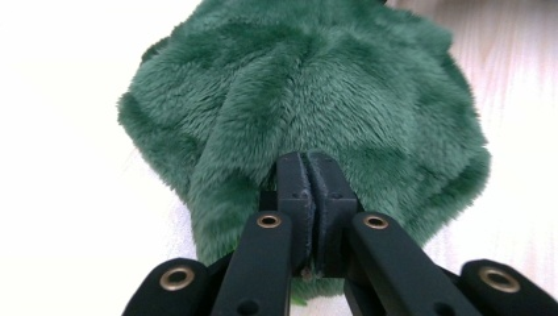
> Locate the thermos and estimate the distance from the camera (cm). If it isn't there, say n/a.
n/a
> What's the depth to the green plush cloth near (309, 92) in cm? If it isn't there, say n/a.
12.2
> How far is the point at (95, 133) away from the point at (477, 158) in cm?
20.2
